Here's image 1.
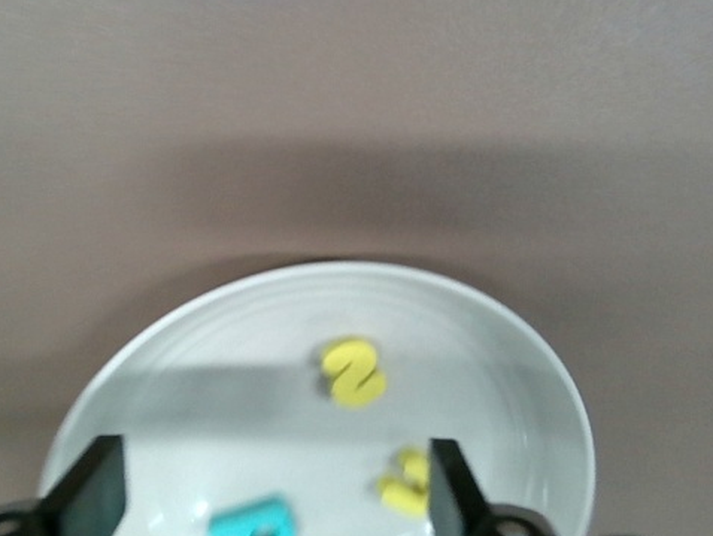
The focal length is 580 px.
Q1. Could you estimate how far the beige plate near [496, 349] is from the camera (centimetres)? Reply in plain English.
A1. The photo places the beige plate near [496, 349] at a depth of 21.8 cm.

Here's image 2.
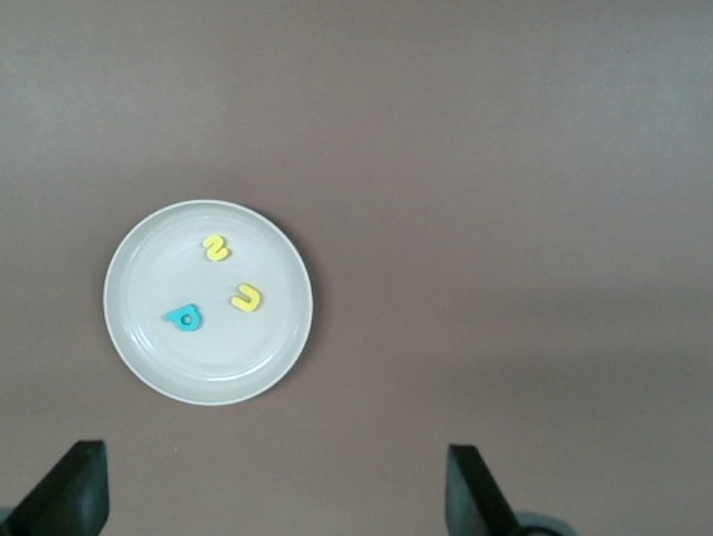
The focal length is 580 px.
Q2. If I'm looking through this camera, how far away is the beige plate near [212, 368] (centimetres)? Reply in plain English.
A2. The beige plate near [212, 368] is at a depth of 56.7 cm.

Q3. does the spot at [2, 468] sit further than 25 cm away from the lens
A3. yes

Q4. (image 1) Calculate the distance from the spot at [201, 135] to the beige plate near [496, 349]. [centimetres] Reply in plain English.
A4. Measured in 3D, the distance from the spot at [201, 135] to the beige plate near [496, 349] is 13.1 cm.

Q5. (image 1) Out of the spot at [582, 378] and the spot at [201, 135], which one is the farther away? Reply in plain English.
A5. When the spot at [582, 378] and the spot at [201, 135] are compared by camera distance, the farther is the spot at [582, 378].

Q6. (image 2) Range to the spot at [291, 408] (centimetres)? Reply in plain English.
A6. The spot at [291, 408] lies at roughly 58.3 cm from the camera.

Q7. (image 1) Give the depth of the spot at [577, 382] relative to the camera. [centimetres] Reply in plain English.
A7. The spot at [577, 382] sits 24.6 cm from the camera.

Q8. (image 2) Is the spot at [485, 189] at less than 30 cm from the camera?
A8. no

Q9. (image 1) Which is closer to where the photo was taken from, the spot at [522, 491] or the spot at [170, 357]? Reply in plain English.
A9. When the spot at [522, 491] and the spot at [170, 357] are compared by distance to the camera, the closer is the spot at [170, 357].

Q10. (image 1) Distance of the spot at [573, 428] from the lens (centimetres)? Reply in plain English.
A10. The spot at [573, 428] sits 22.5 cm from the camera.

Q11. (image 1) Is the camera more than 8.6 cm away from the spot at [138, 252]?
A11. yes

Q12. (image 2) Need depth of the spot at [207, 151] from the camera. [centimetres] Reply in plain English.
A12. Looking through the camera, the spot at [207, 151] is about 54.0 cm away.

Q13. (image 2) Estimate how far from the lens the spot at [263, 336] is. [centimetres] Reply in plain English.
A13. The estimated depth of the spot at [263, 336] from the camera is 56.4 cm.

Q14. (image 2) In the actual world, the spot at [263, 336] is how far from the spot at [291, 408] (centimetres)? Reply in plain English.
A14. The spot at [263, 336] and the spot at [291, 408] are 8.1 cm apart.

